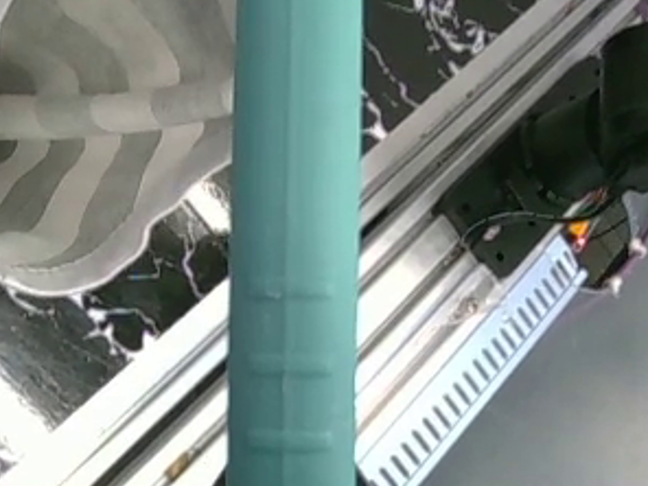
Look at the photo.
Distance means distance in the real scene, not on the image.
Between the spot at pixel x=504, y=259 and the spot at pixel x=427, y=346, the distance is 88 millimeters.
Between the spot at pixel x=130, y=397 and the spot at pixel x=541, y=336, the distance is 293 millimeters.
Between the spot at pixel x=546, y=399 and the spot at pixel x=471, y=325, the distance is 79 millimeters.
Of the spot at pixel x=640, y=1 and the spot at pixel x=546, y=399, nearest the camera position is the spot at pixel x=546, y=399.
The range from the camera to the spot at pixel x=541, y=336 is 586 millimeters.
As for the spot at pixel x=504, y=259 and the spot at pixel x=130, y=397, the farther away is the spot at pixel x=504, y=259.
